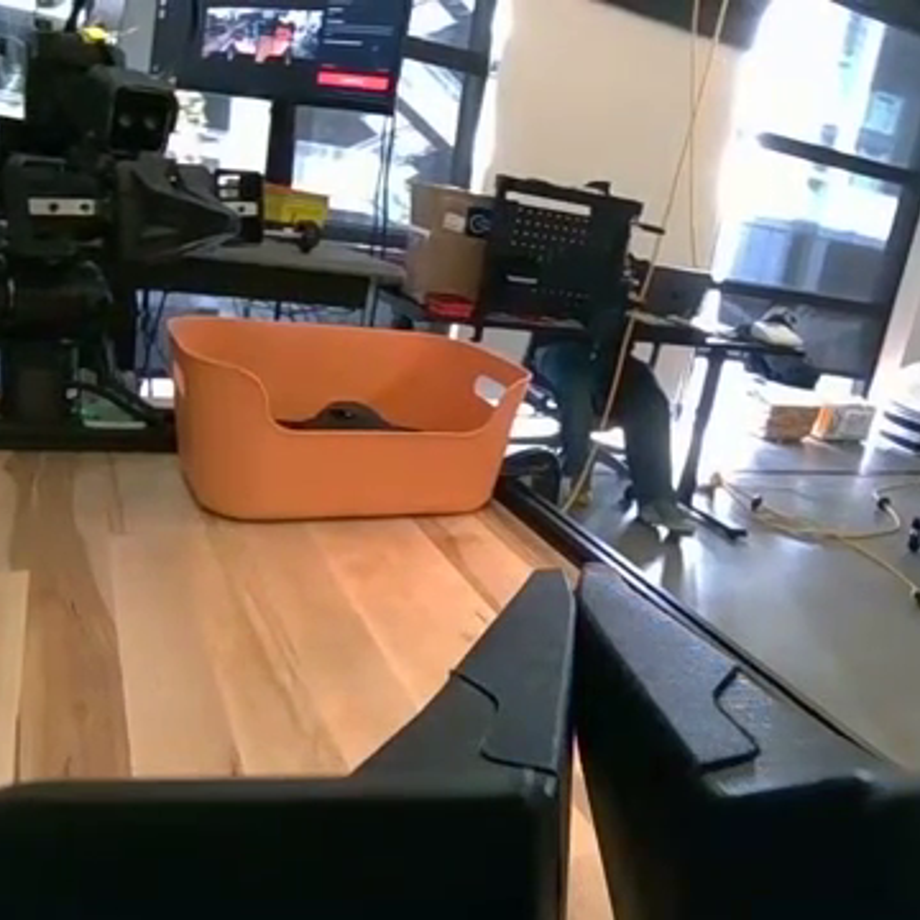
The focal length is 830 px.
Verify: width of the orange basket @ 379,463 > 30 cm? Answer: no
